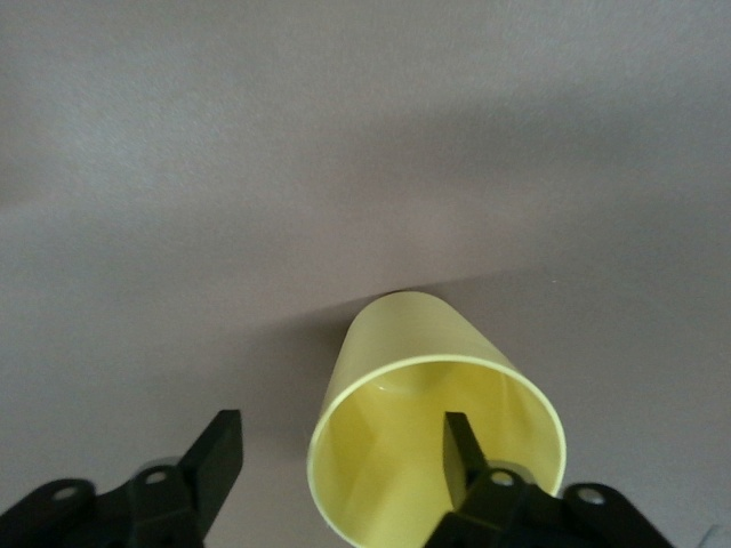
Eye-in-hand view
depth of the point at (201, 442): 0.131 meters
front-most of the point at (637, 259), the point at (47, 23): the point at (47, 23)
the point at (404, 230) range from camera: 0.193 meters
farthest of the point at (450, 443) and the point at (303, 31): the point at (303, 31)
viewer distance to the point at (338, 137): 0.180 meters
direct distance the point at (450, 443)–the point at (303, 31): 0.158 meters
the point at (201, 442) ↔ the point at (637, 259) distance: 0.194 meters
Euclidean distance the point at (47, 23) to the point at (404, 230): 0.157 meters
